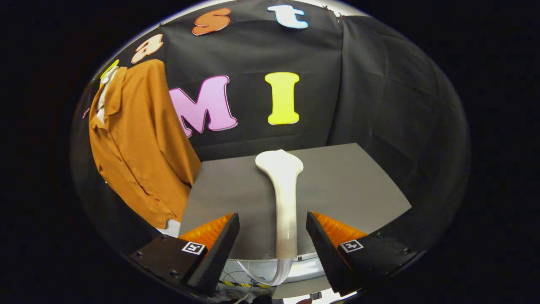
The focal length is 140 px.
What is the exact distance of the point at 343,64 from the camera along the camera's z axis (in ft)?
1.69

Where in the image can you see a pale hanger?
(107, 75)

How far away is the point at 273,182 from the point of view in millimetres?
265

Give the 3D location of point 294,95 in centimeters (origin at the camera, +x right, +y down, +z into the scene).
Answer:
(10.6, -36.1, 62.4)

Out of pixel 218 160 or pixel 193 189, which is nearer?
pixel 193 189

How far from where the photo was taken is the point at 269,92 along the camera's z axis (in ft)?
1.94

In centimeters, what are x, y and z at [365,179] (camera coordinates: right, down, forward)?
(21.8, 5.9, 26.8)

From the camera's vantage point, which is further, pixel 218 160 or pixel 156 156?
pixel 218 160

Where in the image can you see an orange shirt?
(139, 139)

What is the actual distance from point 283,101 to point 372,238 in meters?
0.69

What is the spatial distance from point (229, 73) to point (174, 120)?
1.403ft

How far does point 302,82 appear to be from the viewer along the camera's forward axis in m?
0.58

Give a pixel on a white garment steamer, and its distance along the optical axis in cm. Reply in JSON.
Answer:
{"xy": [283, 190], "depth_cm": 23.8}

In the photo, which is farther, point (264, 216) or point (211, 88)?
point (211, 88)

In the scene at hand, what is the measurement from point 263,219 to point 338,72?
84.9cm

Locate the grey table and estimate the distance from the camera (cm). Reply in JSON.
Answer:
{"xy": [358, 181], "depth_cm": 26.9}

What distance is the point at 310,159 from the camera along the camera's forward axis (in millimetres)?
354

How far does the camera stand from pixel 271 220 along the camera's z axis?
8.64 inches

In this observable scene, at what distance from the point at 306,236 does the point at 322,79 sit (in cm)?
77.2

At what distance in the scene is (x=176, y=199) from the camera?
0.916 ft

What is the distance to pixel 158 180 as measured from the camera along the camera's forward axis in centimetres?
24.8
